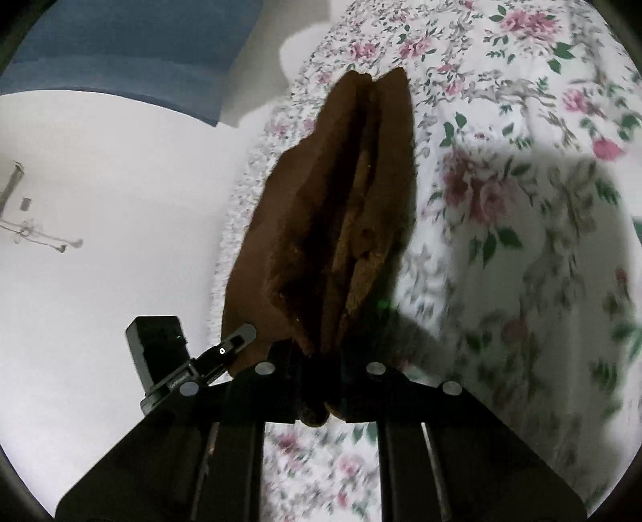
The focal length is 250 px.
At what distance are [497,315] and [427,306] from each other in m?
0.035

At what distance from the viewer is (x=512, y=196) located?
0.247 ft

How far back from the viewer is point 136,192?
0.928 meters

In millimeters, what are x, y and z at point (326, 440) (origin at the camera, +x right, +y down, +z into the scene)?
(3, 128, 142)

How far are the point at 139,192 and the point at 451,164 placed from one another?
130.4 centimetres

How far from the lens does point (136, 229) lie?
0.968 meters

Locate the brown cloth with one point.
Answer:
(321, 225)

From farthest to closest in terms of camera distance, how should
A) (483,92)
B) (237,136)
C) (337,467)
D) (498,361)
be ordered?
(237,136) → (337,467) → (483,92) → (498,361)

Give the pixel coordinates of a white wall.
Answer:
(100,181)

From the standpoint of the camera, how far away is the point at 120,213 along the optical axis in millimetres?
934

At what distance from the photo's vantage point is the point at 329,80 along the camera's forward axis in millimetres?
298

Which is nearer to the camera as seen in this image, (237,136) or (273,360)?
(273,360)

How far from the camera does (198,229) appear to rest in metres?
1.161

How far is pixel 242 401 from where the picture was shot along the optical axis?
0.061 meters

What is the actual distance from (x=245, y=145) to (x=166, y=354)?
73.7cm

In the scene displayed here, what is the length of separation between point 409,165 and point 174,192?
1.183 metres

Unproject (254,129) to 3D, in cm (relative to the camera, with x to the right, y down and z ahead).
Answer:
(-21.8, -42.0, 69.9)

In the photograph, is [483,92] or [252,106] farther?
[252,106]

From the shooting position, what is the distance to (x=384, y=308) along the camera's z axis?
0.128m
